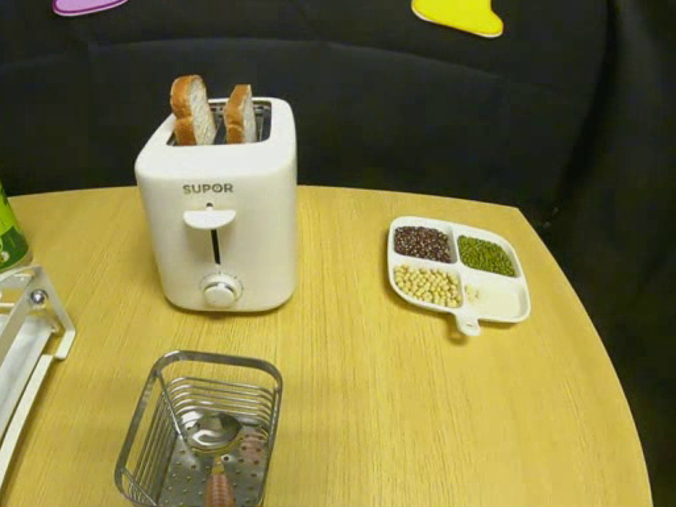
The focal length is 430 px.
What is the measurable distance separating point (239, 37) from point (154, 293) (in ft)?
1.391

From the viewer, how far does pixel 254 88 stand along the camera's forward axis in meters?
0.581

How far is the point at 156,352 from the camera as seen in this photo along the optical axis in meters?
0.331

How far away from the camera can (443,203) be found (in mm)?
611

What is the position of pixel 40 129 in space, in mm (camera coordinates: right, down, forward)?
(-439, -256, 543)

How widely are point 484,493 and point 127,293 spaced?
38.4cm

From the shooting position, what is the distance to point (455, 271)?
0.441 m

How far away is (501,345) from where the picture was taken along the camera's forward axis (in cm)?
38.7

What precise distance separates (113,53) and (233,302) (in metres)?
0.465

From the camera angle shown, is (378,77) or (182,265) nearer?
(182,265)

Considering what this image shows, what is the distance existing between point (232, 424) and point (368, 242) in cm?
30.5

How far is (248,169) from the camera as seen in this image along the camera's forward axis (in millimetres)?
299

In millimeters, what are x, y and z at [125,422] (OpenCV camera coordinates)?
(-155, 142, 269)

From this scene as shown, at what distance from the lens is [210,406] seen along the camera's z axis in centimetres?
25.5

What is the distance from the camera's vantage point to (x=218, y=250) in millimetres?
326

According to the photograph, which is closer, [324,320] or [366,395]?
[366,395]

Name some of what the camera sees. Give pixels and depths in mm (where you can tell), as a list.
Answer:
- wire basket (150, 445)
- wooden table (465, 470): 274 mm
- white toaster (218, 220): 298 mm
- spoon (219, 483)

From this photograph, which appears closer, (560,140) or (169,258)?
(169,258)
